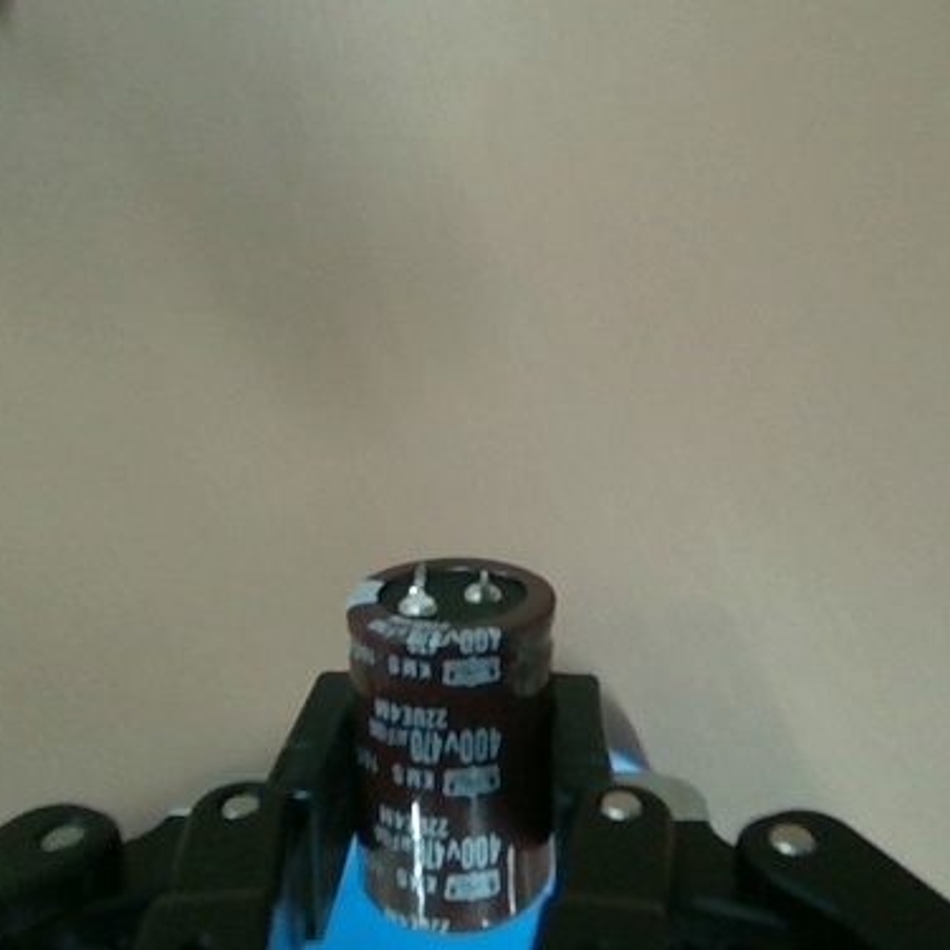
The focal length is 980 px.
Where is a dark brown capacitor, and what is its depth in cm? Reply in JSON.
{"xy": [450, 751], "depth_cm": 12.8}
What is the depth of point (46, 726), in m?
0.304
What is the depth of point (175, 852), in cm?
11.3
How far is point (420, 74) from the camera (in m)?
0.291
